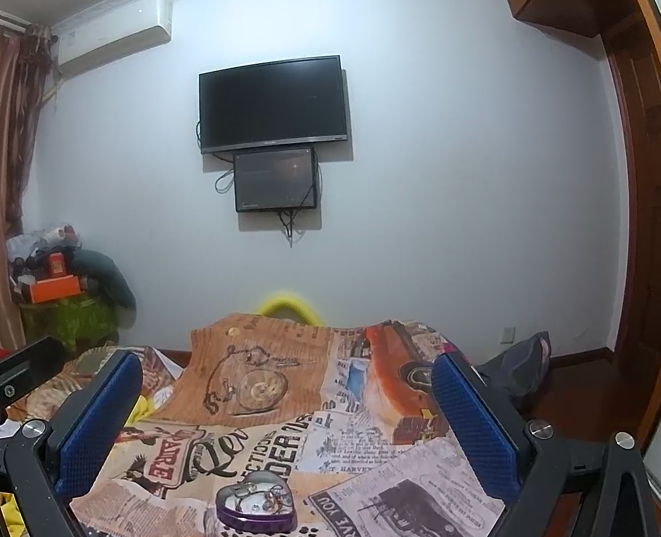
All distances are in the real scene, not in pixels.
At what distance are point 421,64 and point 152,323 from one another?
2.05m

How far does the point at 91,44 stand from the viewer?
142.0cm

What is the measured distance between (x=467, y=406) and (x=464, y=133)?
1754 mm

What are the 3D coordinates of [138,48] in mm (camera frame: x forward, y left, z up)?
(1539, 1103, 1328)

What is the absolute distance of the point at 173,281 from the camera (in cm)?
176.2

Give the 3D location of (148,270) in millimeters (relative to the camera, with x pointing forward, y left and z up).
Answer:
(1756, 1009, -18)

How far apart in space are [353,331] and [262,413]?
46.6 cm

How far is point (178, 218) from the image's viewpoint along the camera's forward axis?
5.591 feet

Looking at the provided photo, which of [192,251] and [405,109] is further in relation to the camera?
[192,251]

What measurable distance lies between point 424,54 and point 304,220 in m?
1.08

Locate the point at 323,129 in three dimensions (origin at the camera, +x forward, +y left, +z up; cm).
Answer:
(154.1, 2.0, 64.8)

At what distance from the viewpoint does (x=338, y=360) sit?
94.2cm

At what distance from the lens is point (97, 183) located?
1685 millimetres

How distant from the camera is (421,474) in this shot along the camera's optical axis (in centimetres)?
43.7

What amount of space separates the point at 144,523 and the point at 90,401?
1.357ft

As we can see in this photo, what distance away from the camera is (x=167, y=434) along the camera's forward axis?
57.4 centimetres

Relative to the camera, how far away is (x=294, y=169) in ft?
5.15

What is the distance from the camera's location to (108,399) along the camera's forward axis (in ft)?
0.28

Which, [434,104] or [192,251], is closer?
[434,104]

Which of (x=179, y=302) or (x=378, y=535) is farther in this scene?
(x=179, y=302)

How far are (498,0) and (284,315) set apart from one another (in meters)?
2.22
